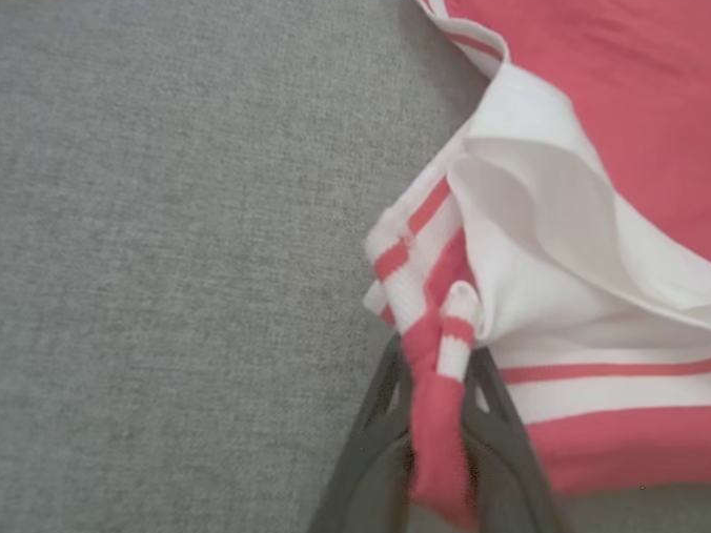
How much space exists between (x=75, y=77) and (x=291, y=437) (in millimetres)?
110

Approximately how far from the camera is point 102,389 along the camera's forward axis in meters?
0.12

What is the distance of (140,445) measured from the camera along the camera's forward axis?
11.2 centimetres

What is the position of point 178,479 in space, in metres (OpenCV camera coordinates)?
(-0.037, 0.045, 0.110)

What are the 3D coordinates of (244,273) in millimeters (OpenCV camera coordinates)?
(-26, 2, 130)

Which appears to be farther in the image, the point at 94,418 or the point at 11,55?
the point at 11,55

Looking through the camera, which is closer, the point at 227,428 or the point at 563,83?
the point at 227,428

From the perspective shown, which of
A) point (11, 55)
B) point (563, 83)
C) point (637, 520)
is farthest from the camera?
point (563, 83)

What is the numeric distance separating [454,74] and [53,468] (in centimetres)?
15.7

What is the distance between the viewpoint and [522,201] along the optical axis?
0.10 m

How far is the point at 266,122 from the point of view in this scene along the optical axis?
0.15 m

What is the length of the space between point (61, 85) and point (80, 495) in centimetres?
10.3

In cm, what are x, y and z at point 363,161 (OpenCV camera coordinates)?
(0.3, -3.0, 15.1)

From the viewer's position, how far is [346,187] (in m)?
0.15

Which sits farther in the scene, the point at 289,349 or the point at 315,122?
the point at 315,122

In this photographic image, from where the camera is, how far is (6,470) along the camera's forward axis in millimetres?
107

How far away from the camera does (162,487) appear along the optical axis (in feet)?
0.36

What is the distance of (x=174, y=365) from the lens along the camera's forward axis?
0.390 ft

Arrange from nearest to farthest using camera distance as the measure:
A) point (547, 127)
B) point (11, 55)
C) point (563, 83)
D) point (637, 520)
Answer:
point (547, 127)
point (637, 520)
point (11, 55)
point (563, 83)

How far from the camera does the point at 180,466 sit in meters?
0.11

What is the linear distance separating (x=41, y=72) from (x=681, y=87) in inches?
8.21

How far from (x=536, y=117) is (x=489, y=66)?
8.0 cm

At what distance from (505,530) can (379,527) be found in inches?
0.62
